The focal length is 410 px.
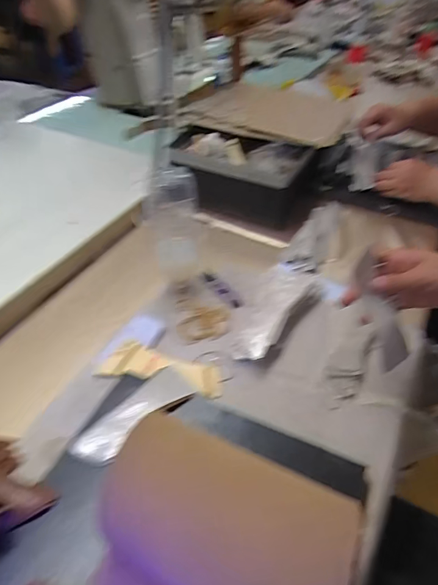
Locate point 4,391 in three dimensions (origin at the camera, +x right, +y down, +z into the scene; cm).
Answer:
(-28.4, 13.1, 54.5)

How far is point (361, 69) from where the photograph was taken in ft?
4.614

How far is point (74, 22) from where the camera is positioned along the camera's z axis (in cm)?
113.9

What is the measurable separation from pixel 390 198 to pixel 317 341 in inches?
15.57

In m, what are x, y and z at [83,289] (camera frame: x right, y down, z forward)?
(-0.216, -0.004, 0.655)

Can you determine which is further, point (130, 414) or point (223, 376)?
point (223, 376)

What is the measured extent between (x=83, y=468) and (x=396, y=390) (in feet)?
1.243

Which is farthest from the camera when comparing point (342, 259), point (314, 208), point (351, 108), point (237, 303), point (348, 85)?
point (348, 85)

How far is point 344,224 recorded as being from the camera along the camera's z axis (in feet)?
2.562

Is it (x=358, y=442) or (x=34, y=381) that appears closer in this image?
(x=358, y=442)

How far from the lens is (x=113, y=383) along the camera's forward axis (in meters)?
0.527

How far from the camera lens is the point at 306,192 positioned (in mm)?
826

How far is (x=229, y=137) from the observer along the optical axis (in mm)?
827

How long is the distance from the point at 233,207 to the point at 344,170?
0.905ft

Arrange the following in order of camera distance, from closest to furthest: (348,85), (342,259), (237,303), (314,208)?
(237,303) → (342,259) → (314,208) → (348,85)

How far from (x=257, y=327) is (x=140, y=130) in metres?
0.699

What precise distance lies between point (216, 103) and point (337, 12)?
1.359 m

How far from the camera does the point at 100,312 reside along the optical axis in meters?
0.635

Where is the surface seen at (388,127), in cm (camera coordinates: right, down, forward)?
(35.5, -34.5, 85.9)

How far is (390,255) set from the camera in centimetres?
46.6

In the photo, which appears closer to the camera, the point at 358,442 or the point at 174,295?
the point at 358,442

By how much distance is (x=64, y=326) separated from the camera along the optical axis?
0.607 m

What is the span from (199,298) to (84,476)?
0.301 m
